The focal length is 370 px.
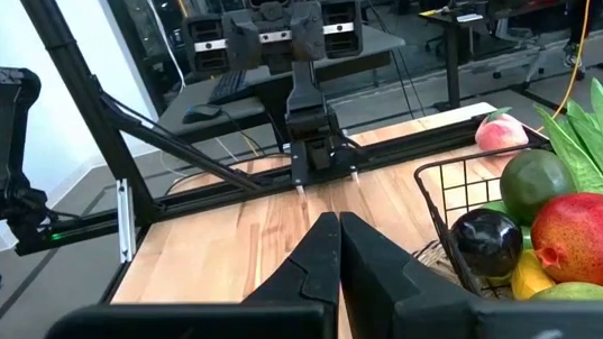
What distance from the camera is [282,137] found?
41.18 inches

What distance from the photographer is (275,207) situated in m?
0.666

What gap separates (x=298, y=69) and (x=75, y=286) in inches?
79.46

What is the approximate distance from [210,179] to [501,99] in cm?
282.2

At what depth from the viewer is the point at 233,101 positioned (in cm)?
112.0

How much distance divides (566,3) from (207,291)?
302.6 cm

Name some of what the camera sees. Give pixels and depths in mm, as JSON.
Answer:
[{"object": "dark plum", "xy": [486, 238], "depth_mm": 317}]

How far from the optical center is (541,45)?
3.164 metres

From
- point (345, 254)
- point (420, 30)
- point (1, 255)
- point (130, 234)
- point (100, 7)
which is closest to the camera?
point (345, 254)

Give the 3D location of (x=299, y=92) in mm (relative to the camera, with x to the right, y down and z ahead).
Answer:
(-4, -139, 655)

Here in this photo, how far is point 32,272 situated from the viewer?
89.35 inches

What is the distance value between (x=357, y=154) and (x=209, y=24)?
16.62 inches

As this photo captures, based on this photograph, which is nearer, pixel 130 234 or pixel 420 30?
pixel 130 234

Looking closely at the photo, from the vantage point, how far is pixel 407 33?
3582mm

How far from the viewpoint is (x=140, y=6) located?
3.382 m

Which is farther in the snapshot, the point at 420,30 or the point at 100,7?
the point at 420,30

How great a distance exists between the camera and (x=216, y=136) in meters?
1.034

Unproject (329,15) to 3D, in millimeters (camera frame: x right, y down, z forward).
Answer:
(30, -166, 387)
